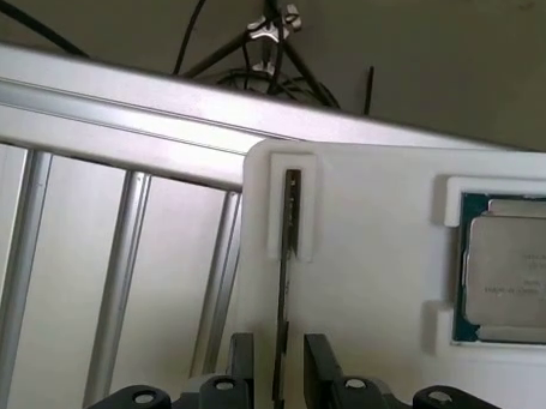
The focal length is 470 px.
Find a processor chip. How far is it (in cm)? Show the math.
Position in the image: (526, 246)
Opposite edges: (520, 342), (527, 198)
Apparent size = √((527 − 520)² + (342 − 198)²) = 144 px
Real size ≈ 5.0 cm
Distance from the camera = focal length × real size / apparent size = 470 × 5.0 / 144 = 16.3 cm
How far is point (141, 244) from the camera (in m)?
0.185
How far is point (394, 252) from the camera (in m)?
0.173
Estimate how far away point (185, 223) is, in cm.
18.4
